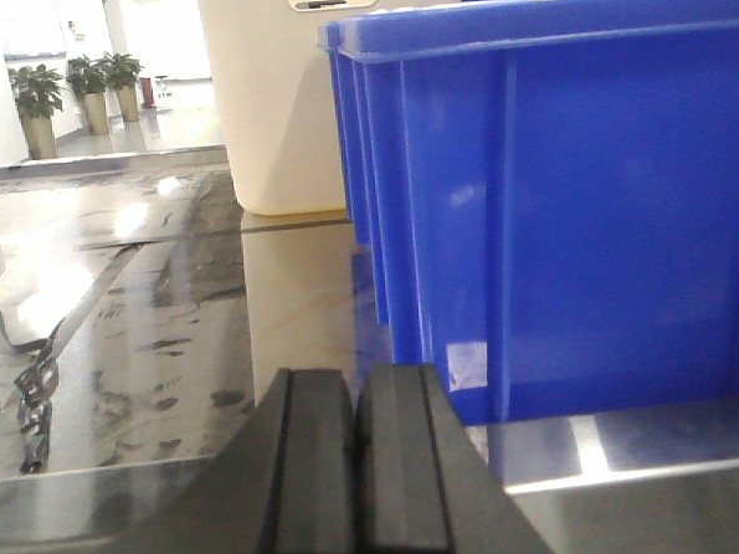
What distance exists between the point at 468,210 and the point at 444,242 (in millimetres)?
15

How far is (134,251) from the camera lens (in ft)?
1.722

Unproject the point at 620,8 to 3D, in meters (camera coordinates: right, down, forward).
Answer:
(0.077, -0.083, 0.189)

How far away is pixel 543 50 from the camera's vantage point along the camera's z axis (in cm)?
19.6

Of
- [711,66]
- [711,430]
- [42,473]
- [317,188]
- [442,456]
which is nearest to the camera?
[442,456]

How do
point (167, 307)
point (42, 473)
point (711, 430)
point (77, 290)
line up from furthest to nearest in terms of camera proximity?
point (77, 290)
point (167, 307)
point (42, 473)
point (711, 430)

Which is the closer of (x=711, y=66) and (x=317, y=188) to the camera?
(x=711, y=66)

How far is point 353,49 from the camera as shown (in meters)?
0.195

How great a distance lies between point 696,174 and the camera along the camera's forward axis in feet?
0.728

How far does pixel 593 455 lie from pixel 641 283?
66mm

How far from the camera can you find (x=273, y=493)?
0.078 metres

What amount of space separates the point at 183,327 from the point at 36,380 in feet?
0.274

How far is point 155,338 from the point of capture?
0.367m

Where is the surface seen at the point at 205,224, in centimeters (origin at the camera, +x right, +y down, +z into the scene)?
(-15.7, -5.1, 58.2)

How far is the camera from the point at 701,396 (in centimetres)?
25.6

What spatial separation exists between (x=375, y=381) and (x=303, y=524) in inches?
1.26

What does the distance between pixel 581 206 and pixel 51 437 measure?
251 millimetres

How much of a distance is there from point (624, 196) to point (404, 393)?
15.6 centimetres

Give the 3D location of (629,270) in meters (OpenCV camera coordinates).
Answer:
(0.097, -0.003, 0.233)

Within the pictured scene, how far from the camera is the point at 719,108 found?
8.38 inches

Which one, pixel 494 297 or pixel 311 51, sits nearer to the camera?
pixel 494 297

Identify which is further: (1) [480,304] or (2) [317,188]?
(2) [317,188]

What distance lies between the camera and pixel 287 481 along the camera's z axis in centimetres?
8.4
